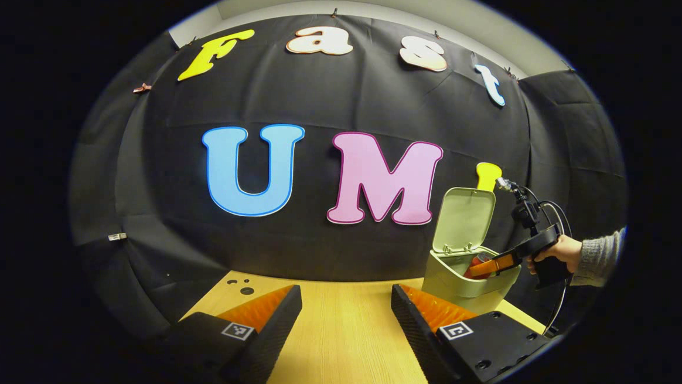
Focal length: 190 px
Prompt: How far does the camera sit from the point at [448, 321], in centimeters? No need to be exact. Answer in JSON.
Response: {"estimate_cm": 7}

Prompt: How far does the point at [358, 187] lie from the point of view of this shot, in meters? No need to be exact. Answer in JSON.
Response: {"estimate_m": 0.56}

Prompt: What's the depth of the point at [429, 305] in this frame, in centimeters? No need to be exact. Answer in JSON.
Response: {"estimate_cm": 10}

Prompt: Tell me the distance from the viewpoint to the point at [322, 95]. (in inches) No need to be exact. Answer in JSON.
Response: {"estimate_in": 20}

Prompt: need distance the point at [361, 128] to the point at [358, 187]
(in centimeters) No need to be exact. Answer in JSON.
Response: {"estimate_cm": 20}

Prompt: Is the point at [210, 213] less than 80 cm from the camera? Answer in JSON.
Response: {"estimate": true}

